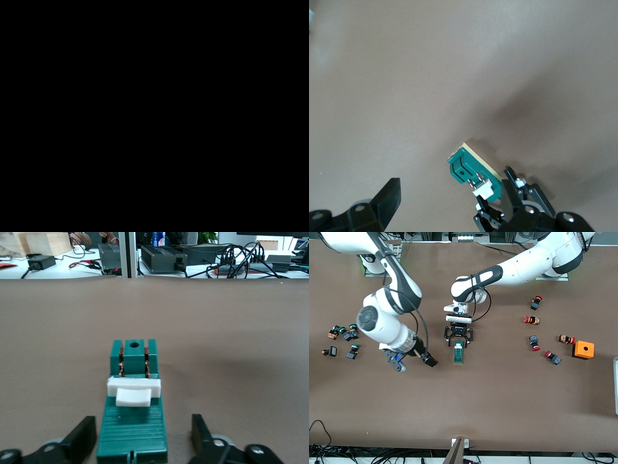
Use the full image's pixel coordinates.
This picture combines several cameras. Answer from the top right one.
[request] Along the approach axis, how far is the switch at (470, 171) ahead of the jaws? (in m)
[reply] 0.156 meters
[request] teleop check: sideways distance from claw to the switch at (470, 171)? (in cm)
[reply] right by 2.2 centimeters
